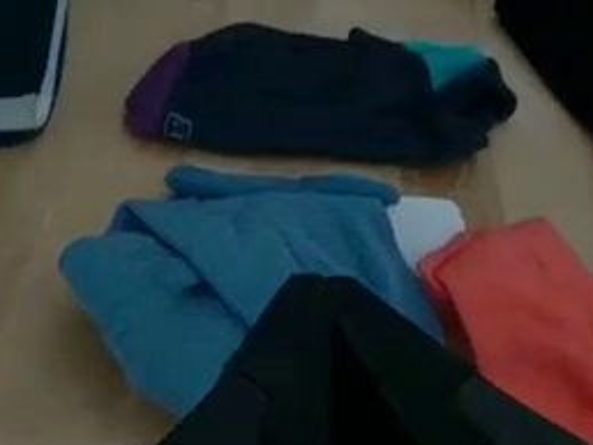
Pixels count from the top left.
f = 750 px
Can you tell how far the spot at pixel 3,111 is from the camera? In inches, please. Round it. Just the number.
11
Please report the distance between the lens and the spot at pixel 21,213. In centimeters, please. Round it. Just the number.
26
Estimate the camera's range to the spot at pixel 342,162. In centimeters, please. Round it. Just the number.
31
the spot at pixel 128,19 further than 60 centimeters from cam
no
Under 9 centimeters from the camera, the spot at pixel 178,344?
no
